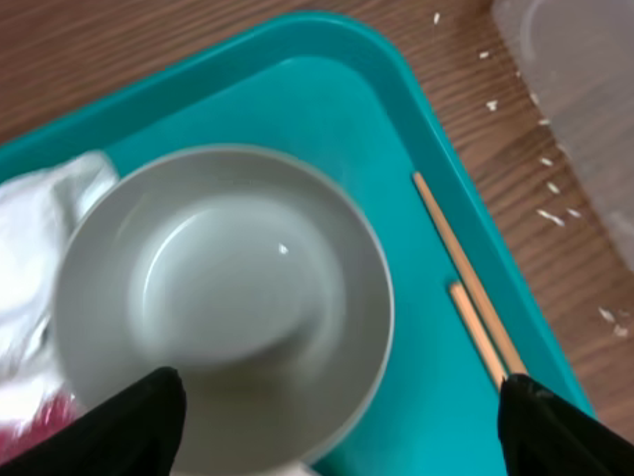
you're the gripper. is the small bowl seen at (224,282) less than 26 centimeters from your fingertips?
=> yes
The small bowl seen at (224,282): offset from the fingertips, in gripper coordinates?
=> 5.3 centimeters left; 3.6 centimeters down; 9.9 centimeters forward
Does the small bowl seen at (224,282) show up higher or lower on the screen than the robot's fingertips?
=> higher
